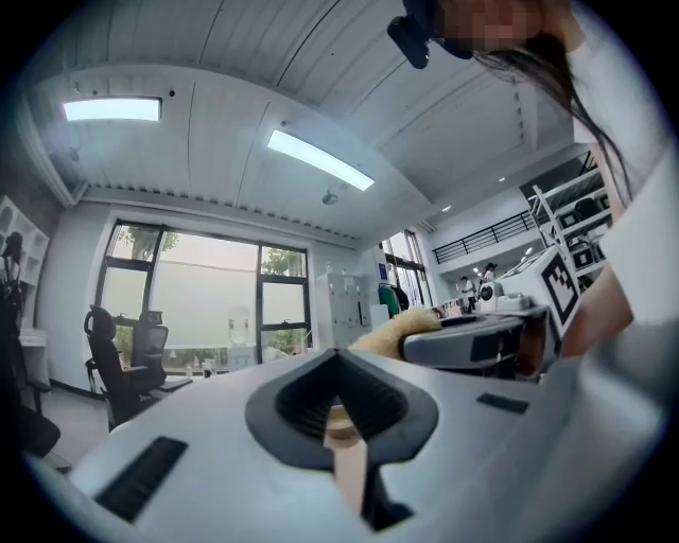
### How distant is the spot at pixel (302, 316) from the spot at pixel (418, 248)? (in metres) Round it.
The spot at pixel (418, 248) and the spot at pixel (302, 316) sit about 5.1m from each other.

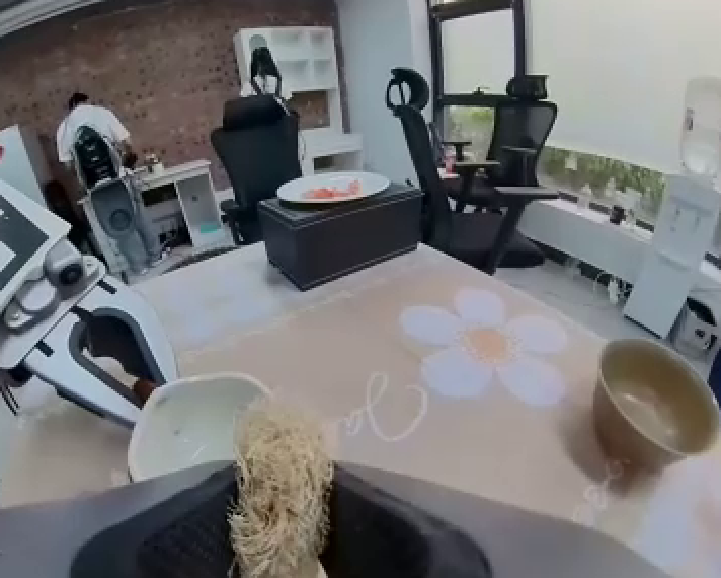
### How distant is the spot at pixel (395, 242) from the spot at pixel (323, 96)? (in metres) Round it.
The spot at pixel (323, 96) and the spot at pixel (395, 242) sit about 3.4m from each other.

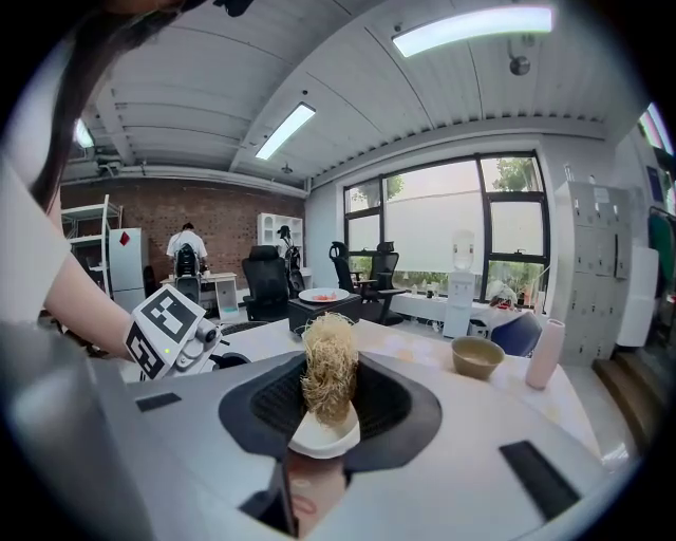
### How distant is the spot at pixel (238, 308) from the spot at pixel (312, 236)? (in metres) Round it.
The spot at pixel (312, 236) and the spot at pixel (238, 308) sit about 2.2m from each other.

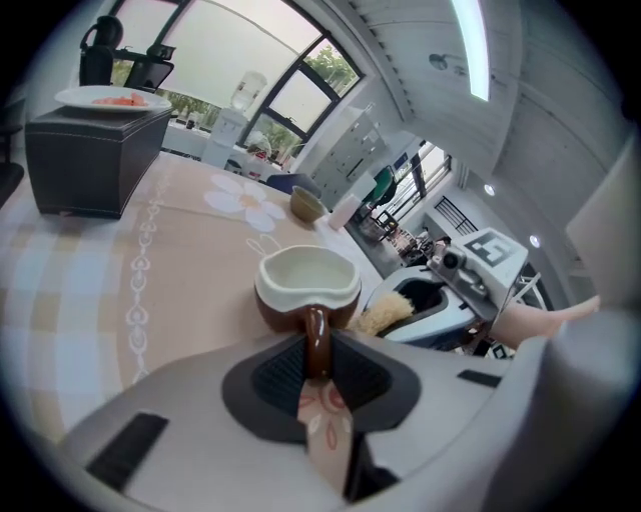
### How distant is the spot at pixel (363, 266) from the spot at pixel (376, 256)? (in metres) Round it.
The spot at pixel (376, 256) and the spot at pixel (363, 266) sit about 2.6m from each other.

